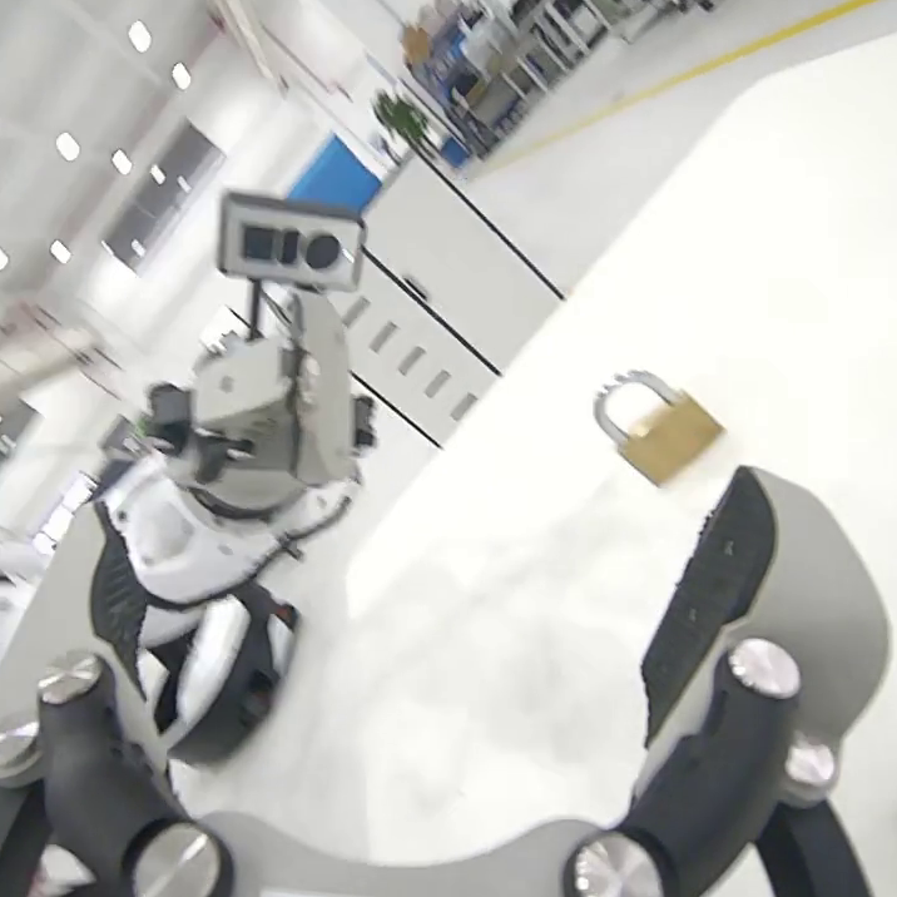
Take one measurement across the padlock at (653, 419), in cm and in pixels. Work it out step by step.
Physical size ≈ 4.2 cm
Opposite edges: (620, 453), (681, 392)
Size in the image = √((681 − 620)² + (453 − 392)²) = 86 px
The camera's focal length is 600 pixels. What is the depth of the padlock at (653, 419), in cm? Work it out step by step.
Distance = focal length × physical size ÷ size in the image = 600 × 4.2 ÷ 86 = 29.3 cm
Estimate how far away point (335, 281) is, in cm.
28.5
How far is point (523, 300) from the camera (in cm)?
226.7
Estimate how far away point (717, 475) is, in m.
0.28
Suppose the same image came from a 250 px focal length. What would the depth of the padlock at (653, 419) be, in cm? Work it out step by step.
Distance = focal length × physical size ÷ size in the image = 250 × 4.2 ÷ 86 = 12.2 cm
